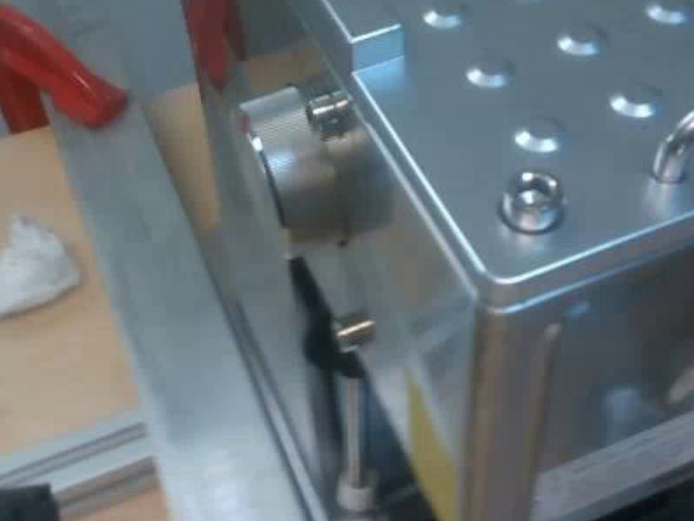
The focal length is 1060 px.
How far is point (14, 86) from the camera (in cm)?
64.9
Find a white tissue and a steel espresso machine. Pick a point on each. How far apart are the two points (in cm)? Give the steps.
White tissue: at (32, 271), depth ~ 56.8 cm
Steel espresso machine: at (553, 266), depth ~ 16.0 cm
Gap in the image plane ~ 20.0 cm
Depth gap = 56.8 - 16.0 = 40.8 cm
Straight-line distance = sqrt(gap in the image plane**2 + depth gap**2) = sqrt(20.0**2 + 40.8**2) = 45.4 cm
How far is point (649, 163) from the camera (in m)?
0.17
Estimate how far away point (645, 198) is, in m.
0.17
